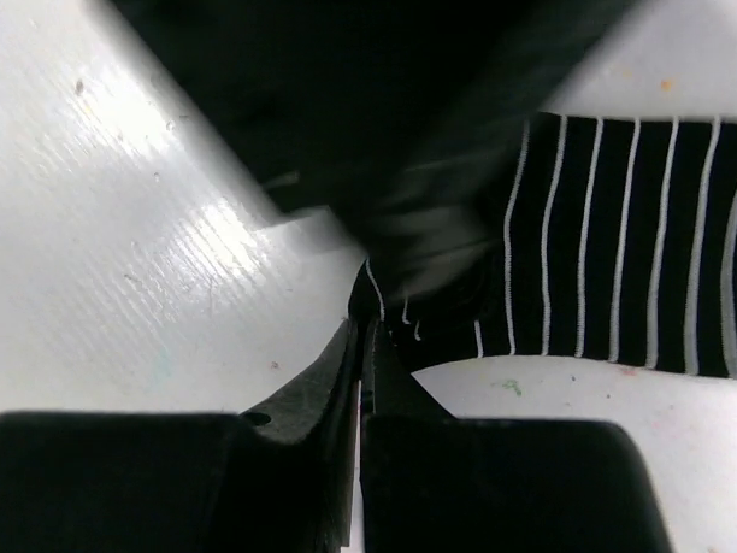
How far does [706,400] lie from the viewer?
0.518ft

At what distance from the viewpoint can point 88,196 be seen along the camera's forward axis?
0.152 m

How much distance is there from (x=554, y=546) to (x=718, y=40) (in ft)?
0.582

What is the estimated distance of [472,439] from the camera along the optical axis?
33 mm

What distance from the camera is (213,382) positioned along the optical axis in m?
0.158

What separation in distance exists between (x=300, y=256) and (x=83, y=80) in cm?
8.6

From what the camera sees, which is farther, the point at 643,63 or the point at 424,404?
the point at 643,63

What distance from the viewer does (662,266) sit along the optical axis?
0.484 feet

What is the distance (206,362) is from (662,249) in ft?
0.499

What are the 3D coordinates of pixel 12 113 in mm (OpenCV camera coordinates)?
(-111, -51, 149)

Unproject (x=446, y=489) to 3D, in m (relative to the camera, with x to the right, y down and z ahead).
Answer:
(0.005, 0.014, 0.031)

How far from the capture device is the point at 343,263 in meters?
0.153

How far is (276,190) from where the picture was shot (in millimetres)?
61

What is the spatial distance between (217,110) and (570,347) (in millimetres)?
131

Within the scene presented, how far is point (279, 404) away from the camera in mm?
83

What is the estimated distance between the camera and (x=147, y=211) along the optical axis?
152 mm

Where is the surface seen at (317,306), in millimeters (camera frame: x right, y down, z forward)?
(-17, 10, 155)

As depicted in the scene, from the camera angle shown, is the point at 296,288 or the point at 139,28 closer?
the point at 139,28

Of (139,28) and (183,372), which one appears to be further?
(183,372)

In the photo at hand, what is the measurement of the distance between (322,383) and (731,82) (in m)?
0.159

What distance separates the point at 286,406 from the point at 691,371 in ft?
0.458
